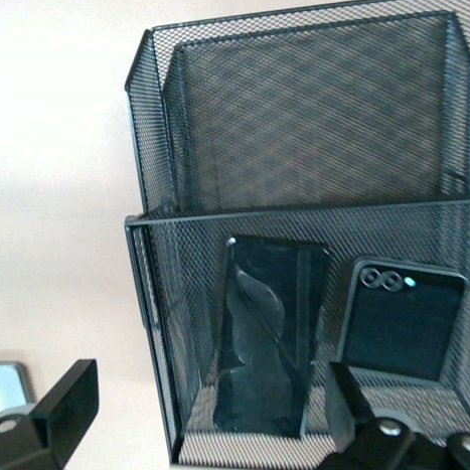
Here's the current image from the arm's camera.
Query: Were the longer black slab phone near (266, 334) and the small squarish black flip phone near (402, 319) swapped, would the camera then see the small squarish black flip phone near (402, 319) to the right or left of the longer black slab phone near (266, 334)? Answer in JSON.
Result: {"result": "left"}
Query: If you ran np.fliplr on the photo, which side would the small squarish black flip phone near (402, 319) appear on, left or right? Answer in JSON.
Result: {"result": "left"}
